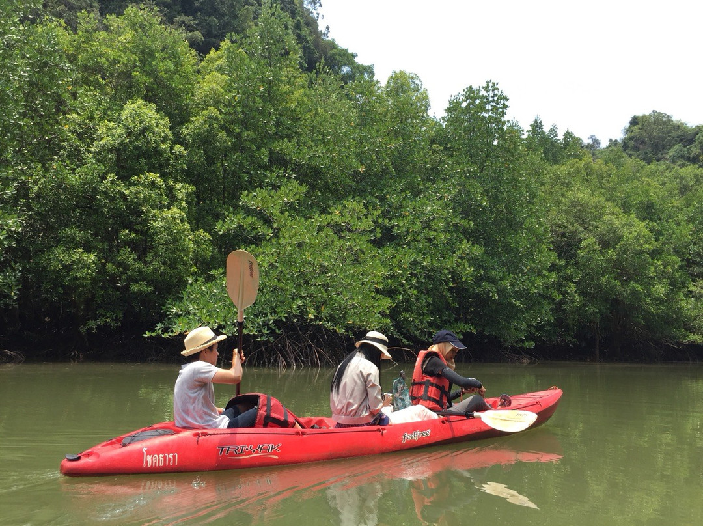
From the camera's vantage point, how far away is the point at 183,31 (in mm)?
32156

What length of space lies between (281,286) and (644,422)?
7.29 m

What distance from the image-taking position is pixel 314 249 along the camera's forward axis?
13562mm

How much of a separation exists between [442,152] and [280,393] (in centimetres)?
1102

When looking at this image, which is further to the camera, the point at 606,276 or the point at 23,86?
the point at 606,276

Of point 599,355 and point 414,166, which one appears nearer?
point 414,166

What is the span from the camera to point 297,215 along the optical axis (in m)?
15.6

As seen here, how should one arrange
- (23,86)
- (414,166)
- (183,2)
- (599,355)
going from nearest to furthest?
(23,86)
(414,166)
(599,355)
(183,2)

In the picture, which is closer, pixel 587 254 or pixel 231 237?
pixel 231 237

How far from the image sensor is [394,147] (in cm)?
1733

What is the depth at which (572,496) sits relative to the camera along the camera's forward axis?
191 inches

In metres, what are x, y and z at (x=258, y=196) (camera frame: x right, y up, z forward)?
(-2.07, 1.48, 14.11)

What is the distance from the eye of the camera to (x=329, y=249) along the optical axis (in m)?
13.7

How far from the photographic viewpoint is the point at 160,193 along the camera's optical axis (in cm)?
1383

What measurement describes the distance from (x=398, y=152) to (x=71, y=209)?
27.7 feet

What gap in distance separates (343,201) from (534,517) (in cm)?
1140

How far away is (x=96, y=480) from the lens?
4.77 m

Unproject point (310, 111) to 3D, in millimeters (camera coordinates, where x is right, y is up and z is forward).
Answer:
(-1154, 4292, 18031)

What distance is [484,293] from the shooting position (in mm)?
17062

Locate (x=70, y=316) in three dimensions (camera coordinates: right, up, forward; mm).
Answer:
(-6550, -1252, 14828)

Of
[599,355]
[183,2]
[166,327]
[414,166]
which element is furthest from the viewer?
[183,2]

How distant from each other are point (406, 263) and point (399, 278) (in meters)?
0.41

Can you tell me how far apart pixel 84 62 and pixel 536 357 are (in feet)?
53.2
